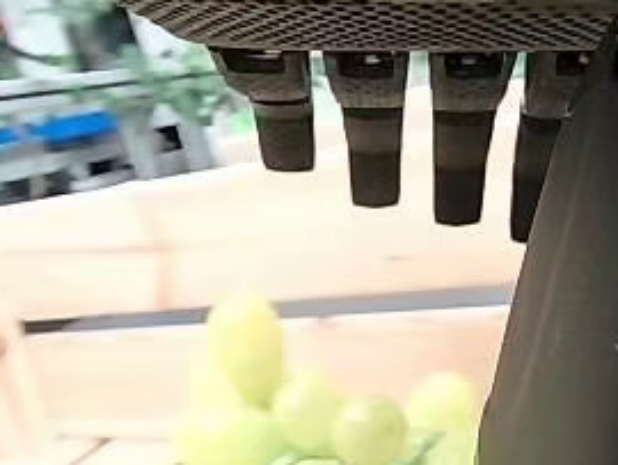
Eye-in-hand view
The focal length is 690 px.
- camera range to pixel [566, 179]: 6.8 centimetres
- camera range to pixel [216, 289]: 35.8 centimetres
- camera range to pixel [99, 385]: 41.3 centimetres
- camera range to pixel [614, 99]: 6.0 centimetres
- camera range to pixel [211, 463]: 19.7 centimetres
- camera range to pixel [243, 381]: 21.6 centimetres
